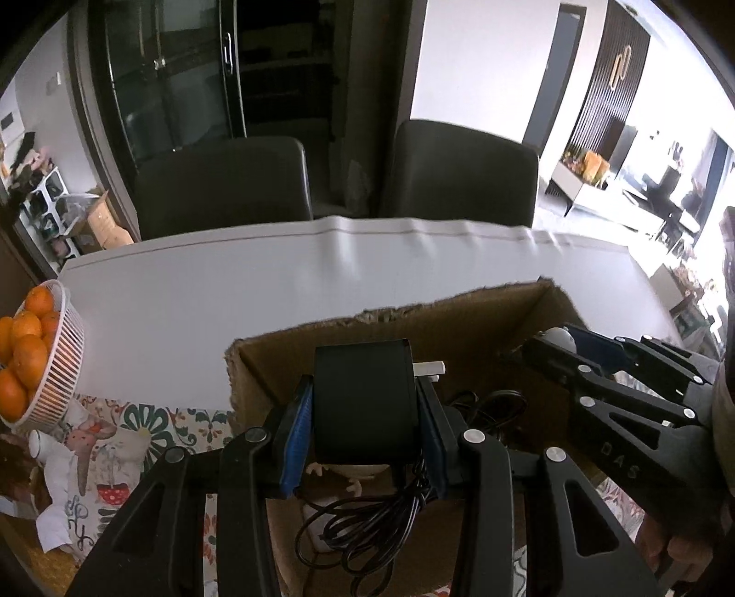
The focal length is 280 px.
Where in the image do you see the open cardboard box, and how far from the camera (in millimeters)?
[460, 322], 189 millimeters

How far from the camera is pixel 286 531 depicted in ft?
0.39

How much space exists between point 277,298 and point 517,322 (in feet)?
0.91

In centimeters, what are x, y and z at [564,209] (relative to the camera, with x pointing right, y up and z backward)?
(184.3, 94.5, -199.1)

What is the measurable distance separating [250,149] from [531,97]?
1306 millimetres

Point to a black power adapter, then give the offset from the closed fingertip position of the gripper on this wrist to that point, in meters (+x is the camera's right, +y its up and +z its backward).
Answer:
(363, 400), offset (0.000, 0.001, 0.024)

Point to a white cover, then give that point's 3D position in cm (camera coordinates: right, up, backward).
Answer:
[276, 276], at (-12.0, 4.9, -36.9)

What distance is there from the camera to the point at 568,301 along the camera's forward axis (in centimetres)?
17.7

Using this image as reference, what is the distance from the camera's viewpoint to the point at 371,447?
96mm

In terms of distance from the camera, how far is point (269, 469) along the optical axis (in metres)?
0.07

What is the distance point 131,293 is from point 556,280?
27.84 inches

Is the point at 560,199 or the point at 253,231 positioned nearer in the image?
the point at 253,231

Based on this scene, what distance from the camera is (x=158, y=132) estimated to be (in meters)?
0.89

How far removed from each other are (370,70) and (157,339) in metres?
1.34

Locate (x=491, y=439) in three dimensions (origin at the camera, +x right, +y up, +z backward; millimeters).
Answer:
(38, -38, -72)

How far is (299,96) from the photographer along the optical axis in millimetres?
2179

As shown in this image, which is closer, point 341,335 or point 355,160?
point 341,335

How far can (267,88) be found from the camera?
6.692 feet

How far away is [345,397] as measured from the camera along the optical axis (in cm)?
10.8

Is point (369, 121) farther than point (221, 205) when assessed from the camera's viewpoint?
Yes
